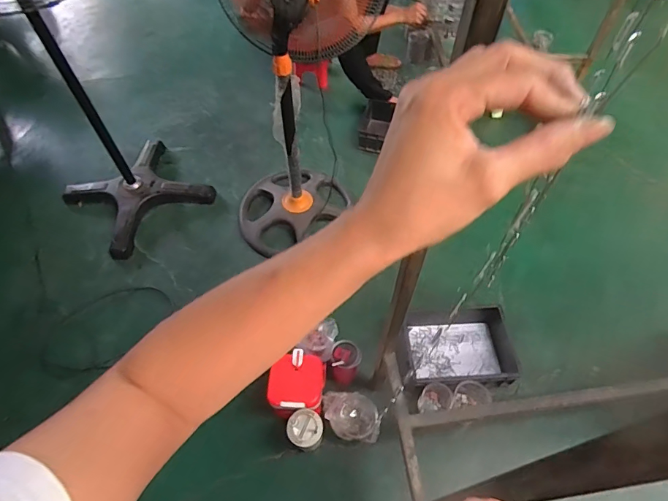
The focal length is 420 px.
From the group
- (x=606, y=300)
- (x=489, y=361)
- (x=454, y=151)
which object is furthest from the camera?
(x=606, y=300)

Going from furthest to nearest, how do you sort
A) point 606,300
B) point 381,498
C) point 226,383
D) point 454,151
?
point 606,300 > point 381,498 > point 226,383 > point 454,151

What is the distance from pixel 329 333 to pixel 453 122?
1152 millimetres

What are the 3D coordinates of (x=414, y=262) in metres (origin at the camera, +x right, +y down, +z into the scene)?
(0.143, 0.021, 0.747)

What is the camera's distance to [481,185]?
18.8 cm

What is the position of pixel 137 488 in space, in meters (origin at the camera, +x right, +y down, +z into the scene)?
(-0.120, 0.145, 0.256)

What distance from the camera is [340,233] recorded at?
0.729 feet

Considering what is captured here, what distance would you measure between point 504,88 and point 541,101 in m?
0.019

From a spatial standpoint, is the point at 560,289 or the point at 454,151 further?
the point at 560,289

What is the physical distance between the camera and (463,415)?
1.007 metres

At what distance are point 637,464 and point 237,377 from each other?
0.244 m

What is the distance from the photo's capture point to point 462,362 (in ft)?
4.608

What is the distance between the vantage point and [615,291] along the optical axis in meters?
1.759

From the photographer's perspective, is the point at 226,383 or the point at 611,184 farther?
the point at 611,184

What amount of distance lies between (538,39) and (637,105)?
668 mm

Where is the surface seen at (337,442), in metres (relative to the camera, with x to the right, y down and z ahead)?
(0.010, 0.586, 1.280)

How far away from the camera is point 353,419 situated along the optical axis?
118.0 centimetres

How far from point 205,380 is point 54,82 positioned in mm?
2210

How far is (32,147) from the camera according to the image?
1931mm

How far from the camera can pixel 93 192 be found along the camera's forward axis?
1776 millimetres

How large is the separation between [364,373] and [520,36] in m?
2.105

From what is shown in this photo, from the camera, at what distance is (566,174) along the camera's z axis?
6.492ft

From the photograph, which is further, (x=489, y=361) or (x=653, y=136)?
(x=653, y=136)
